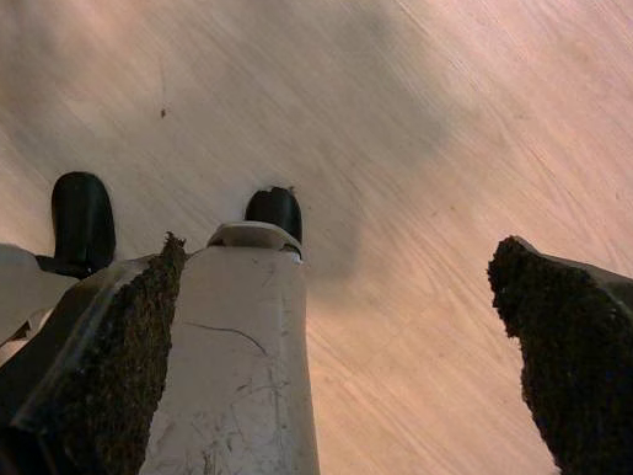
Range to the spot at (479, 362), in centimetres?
62.4 centimetres

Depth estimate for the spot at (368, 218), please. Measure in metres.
0.590 metres

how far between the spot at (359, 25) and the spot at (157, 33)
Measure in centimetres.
23.0 centimetres

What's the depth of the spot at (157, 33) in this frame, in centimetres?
55.2 centimetres

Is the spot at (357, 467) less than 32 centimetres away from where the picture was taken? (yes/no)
no

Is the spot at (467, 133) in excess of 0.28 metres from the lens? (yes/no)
yes

